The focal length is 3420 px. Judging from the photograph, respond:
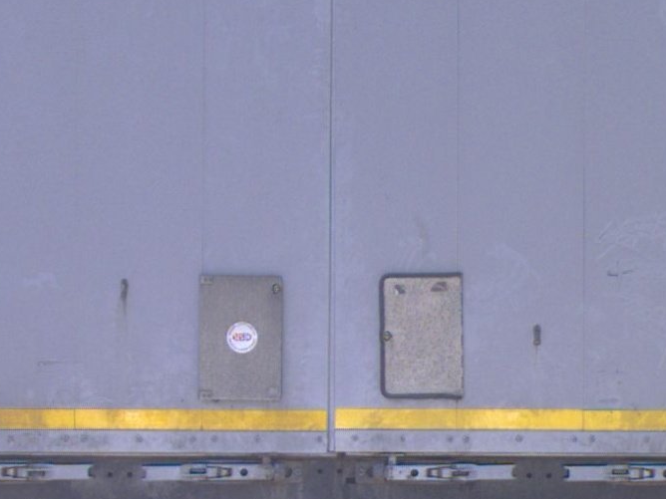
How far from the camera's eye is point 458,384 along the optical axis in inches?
335

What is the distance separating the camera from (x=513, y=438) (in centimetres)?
829

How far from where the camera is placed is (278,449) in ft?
27.5

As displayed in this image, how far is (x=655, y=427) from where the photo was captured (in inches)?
327

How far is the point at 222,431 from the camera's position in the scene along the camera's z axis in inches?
327

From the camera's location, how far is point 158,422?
8.35 m

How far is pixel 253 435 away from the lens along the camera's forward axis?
834 cm

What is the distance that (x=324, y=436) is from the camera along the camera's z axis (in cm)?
834
